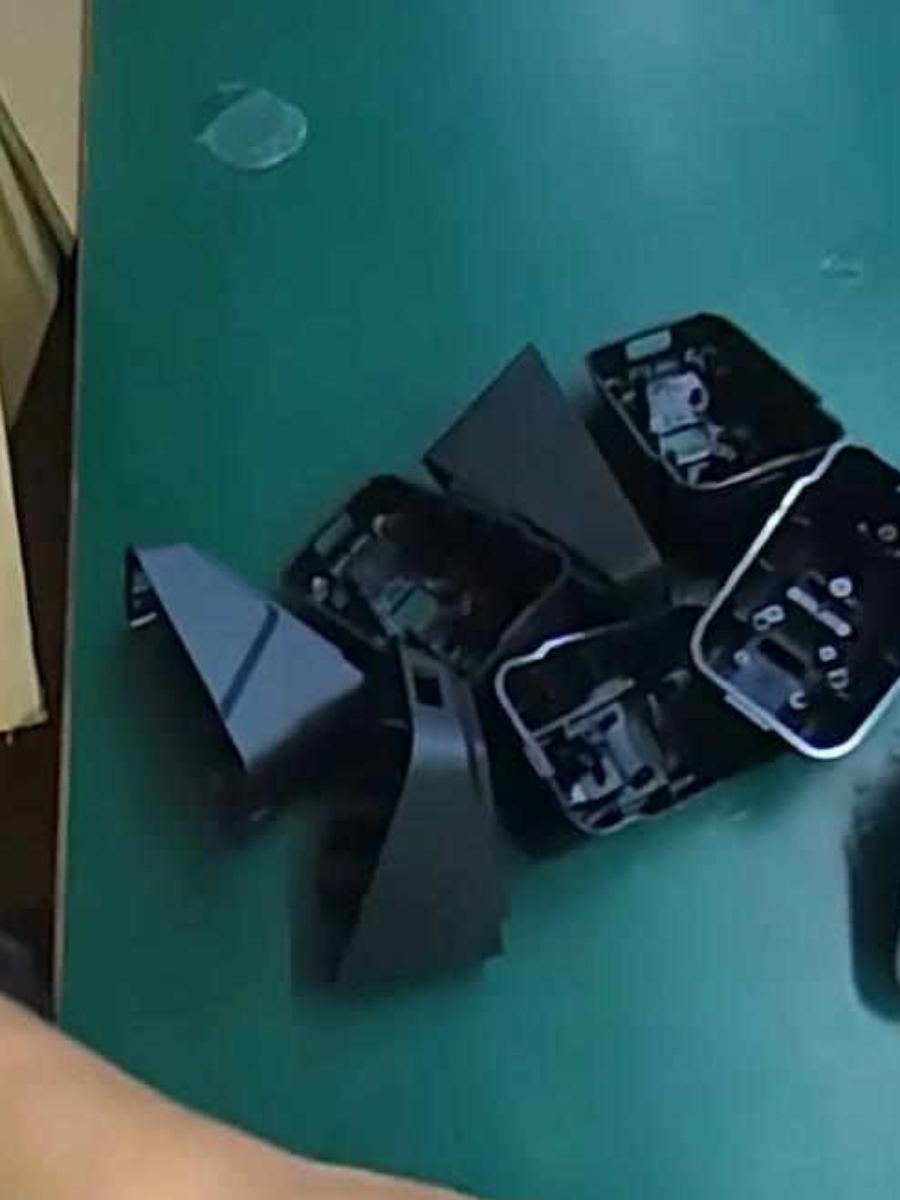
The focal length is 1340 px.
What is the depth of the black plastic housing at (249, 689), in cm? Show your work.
Endpoints: (161, 544), (297, 799)
Actual size ≈ 6.9 cm
Size in the image = √((297 − 161)² + (799 − 544)²) = 289 px
Depth = focal length × actual size / size in the image = 1340 × 6.9 / 289 = 32.0 cm
